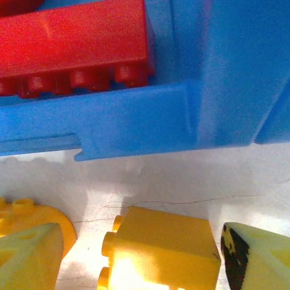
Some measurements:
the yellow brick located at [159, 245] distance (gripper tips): 0.9 centimetres
